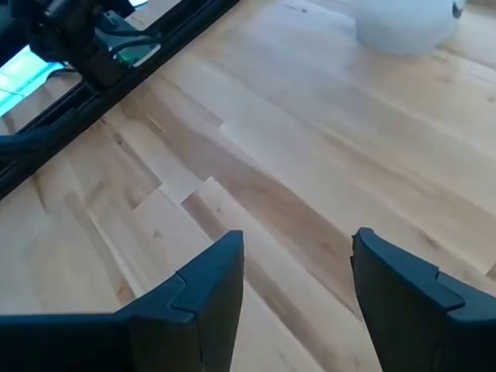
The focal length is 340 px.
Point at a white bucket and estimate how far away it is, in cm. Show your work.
Position in the image: (402, 26)
Endpoints: (357, 27), (455, 27)
Span in the image = 455 - 357 = 98 px
Real span ≈ 10.0 cm
Distance = focal length × real span / span in the image = 340 × 10.0 / 98 = 34.7 cm
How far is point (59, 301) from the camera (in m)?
0.341
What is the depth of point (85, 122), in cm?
46.5
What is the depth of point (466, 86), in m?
0.325
